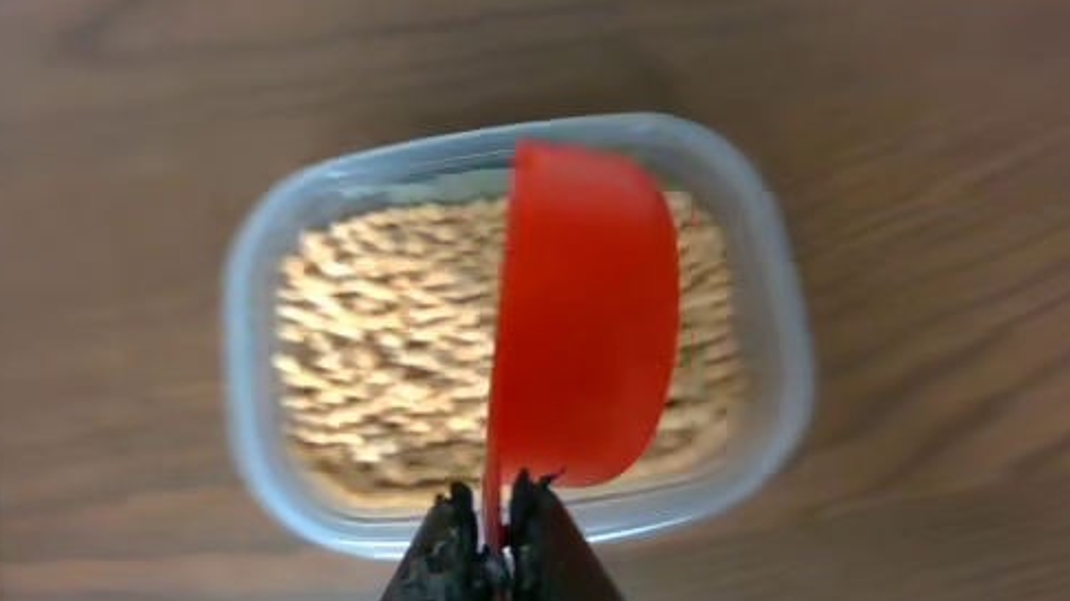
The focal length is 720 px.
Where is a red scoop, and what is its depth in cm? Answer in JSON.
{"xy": [584, 318], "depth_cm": 10.6}
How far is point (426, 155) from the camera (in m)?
0.216
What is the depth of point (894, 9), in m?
0.292
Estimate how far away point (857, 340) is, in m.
0.266
